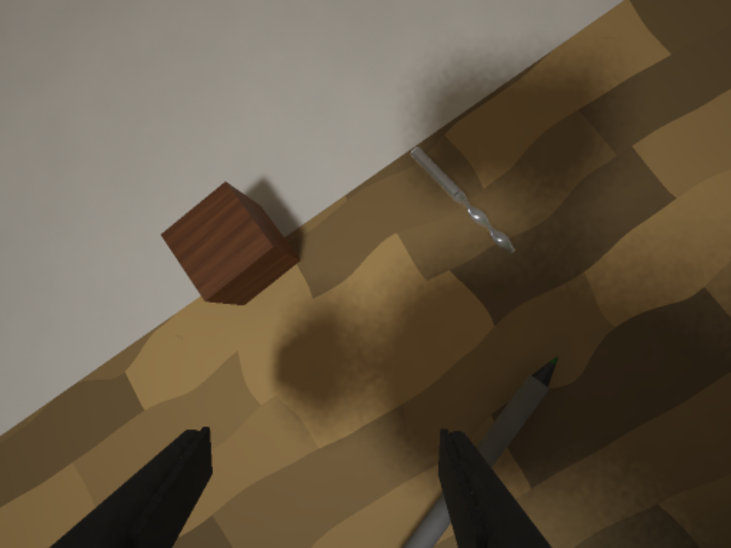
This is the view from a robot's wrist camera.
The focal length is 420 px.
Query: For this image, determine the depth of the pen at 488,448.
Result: Around 15.2 centimetres.
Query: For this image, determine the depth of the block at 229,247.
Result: Around 15.2 centimetres.
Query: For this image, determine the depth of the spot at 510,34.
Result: Around 18.0 centimetres.
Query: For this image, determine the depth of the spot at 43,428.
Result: Around 19.1 centimetres.
